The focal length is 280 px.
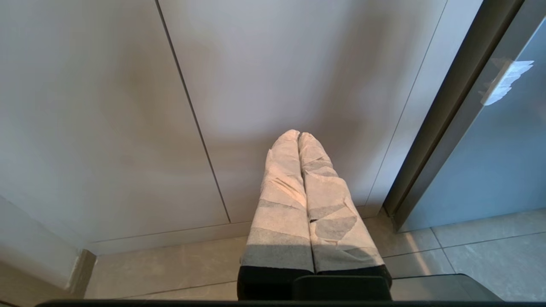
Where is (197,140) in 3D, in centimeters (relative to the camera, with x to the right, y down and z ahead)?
(-14.9, -3.1, 58.5)

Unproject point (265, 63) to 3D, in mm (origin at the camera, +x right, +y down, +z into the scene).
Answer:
(-6, -156, 475)

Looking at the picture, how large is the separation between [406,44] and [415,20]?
0.141 ft

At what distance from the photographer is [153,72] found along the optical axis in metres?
0.45

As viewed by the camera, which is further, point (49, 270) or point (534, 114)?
point (49, 270)

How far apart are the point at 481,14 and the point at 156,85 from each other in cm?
58.5

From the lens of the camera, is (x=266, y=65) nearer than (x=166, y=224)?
Yes

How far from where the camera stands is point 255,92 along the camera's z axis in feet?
1.70

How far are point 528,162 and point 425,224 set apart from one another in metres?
0.34

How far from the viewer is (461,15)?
0.47 metres

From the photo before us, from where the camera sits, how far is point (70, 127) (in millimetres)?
502

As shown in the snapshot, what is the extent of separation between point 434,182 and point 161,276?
2.878ft

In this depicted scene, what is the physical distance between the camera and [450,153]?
2.099ft

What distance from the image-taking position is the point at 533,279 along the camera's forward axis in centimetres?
87.5

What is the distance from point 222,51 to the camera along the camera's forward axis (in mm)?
446

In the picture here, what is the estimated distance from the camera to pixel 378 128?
2.154ft

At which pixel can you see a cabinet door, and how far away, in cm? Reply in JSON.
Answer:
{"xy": [277, 76], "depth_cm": 49.9}

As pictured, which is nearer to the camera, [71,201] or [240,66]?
[240,66]
